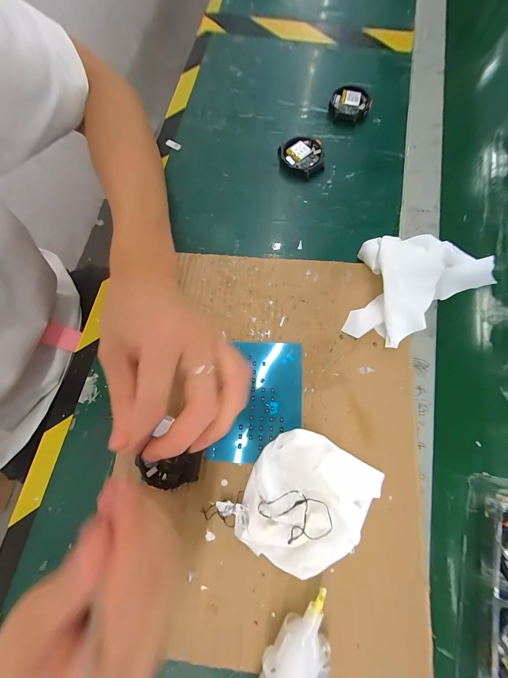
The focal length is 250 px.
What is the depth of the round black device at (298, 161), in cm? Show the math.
Edge pixels: (277, 155), (324, 155)
Physical size ≈ 5.5 cm
Size in pixels = 324 − 277 = 47 px
Depth = focal length × physical size / size in pixels = 250 × 5.5 / 47 = 29.3 cm
